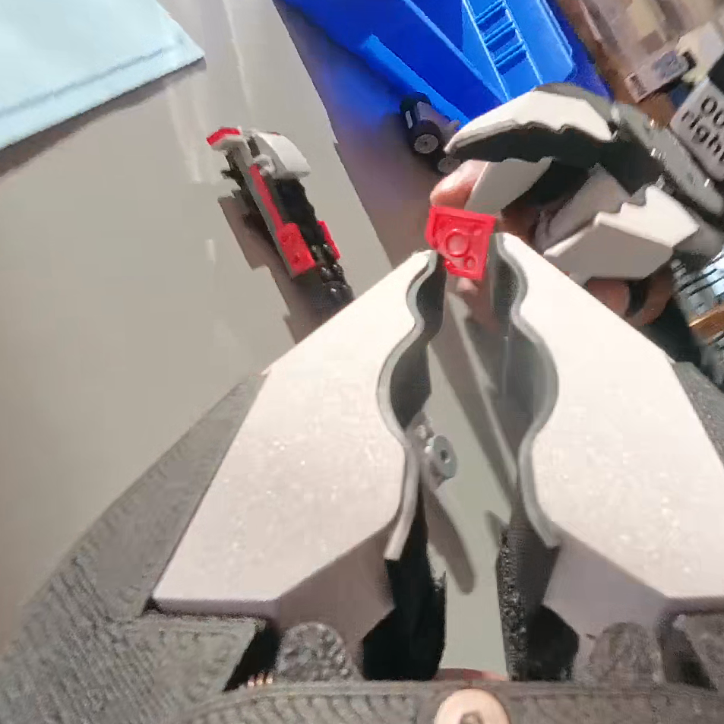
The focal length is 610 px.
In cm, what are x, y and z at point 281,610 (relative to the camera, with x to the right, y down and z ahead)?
(-0.7, 2.5, 6.8)

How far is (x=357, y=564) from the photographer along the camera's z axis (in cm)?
7.1

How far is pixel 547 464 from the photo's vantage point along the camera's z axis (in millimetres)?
77

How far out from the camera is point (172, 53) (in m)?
0.228

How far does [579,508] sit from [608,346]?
3.4 centimetres

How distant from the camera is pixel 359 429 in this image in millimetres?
87

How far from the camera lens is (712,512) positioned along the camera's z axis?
68 mm

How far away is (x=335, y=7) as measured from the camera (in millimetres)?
325

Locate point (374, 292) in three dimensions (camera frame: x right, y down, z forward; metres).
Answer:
(0.004, -0.013, 0.115)

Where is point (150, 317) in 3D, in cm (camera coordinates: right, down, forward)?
(-5.2, -1.2, 17.1)

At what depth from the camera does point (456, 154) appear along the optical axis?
0.617ft

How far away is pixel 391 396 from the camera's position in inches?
3.75

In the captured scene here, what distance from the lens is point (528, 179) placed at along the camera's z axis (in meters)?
0.243
